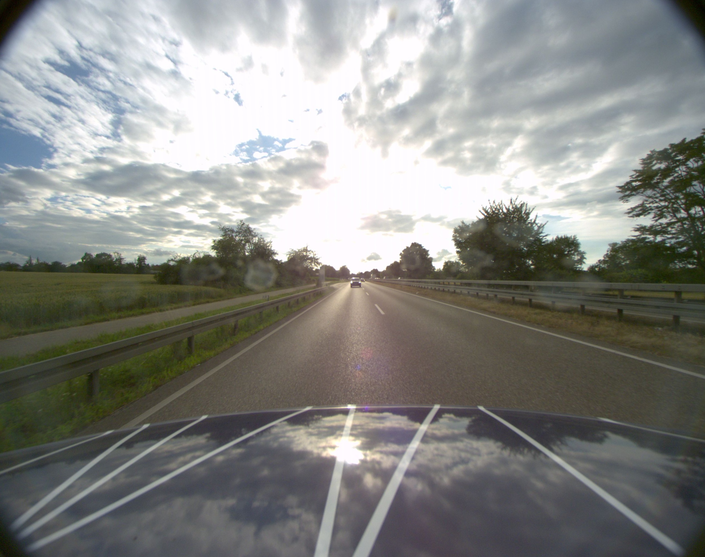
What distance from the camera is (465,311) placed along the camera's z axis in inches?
430

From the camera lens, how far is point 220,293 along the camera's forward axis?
21.9 m

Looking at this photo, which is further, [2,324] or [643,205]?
[643,205]

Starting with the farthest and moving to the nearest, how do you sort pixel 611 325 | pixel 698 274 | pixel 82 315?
pixel 698 274 → pixel 82 315 → pixel 611 325

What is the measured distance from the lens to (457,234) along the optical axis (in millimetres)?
42688

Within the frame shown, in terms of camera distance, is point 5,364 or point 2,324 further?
point 2,324

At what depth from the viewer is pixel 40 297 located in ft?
37.0

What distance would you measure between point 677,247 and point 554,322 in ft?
57.1

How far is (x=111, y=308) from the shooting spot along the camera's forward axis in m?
12.3

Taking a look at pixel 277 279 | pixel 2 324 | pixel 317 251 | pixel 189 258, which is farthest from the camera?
pixel 317 251

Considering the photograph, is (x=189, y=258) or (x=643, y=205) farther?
(x=189, y=258)

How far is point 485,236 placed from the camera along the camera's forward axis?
110 ft

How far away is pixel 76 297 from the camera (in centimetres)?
1186

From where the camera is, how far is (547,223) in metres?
30.1

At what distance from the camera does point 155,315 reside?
1346 cm

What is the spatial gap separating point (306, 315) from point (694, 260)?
23572 mm

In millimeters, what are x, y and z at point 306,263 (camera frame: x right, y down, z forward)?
(-11645, -4368, 60492)

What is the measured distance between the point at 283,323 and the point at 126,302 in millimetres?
10106

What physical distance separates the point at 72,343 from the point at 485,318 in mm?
13748

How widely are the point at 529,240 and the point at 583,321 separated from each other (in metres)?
26.0

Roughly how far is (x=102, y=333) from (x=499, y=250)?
1420 inches

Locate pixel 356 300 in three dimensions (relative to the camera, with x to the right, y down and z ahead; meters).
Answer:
(0.16, 1.40, 18.39)

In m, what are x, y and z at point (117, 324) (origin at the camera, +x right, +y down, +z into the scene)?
(-10.33, 1.90, 10.83)
